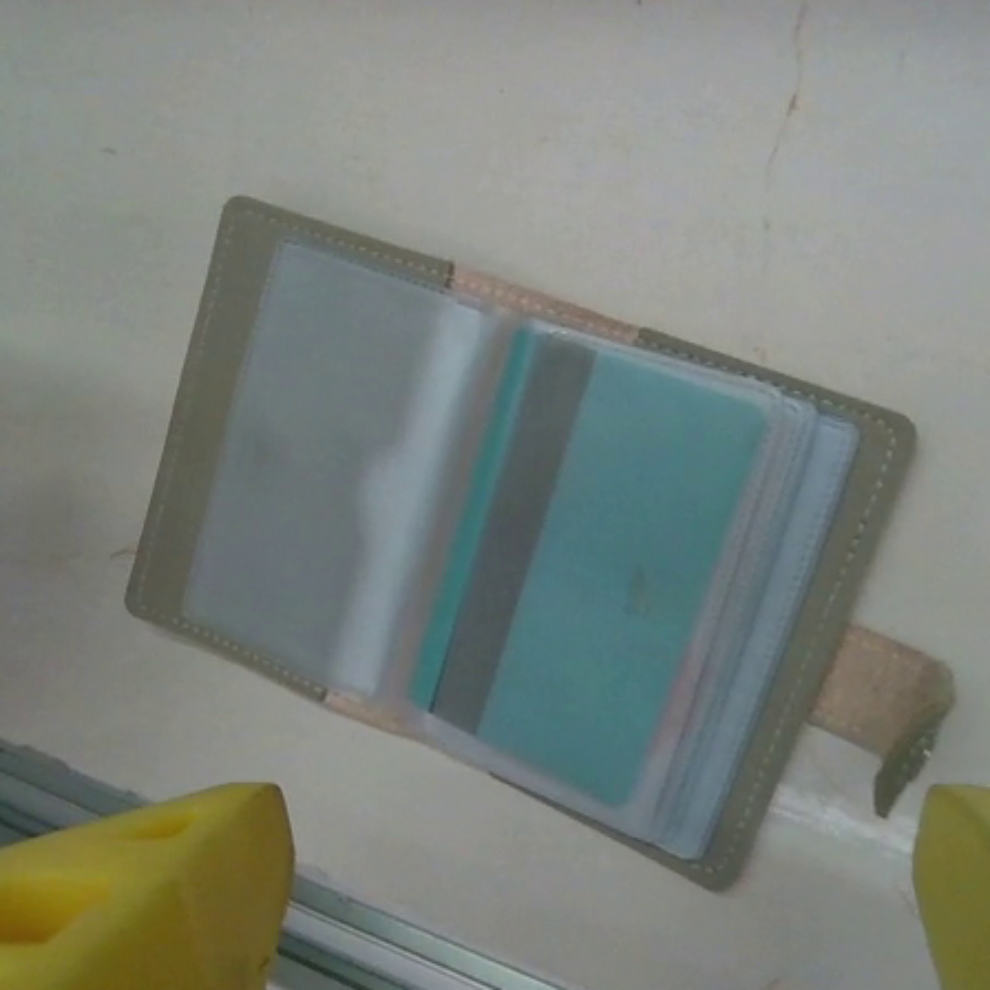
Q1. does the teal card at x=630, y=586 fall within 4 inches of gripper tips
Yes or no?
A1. Yes

